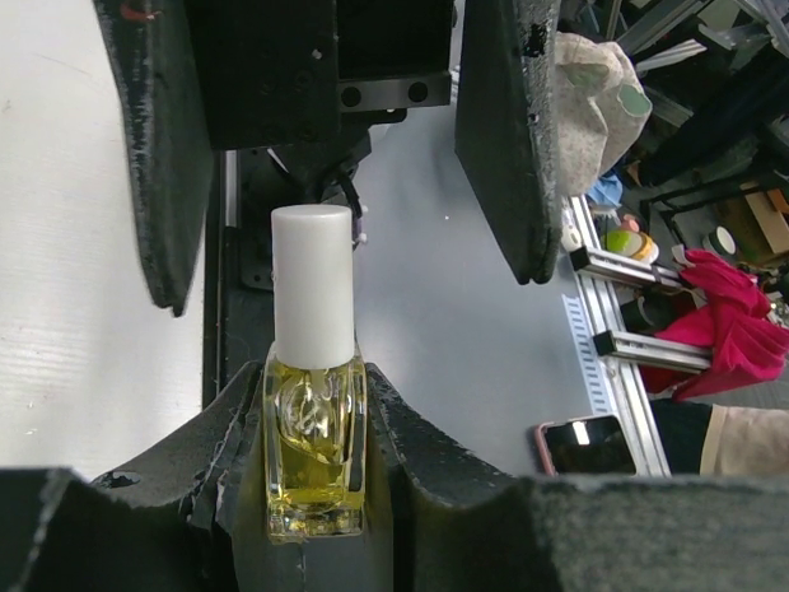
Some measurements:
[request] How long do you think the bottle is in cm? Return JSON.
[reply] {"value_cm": 6.8}
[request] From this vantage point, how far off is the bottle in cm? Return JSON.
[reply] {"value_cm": 11.3}
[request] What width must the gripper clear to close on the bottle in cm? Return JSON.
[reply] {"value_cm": 2.1}
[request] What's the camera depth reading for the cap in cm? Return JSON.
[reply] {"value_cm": 10.8}
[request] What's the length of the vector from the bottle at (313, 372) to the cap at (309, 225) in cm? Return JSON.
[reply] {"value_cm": 3.0}
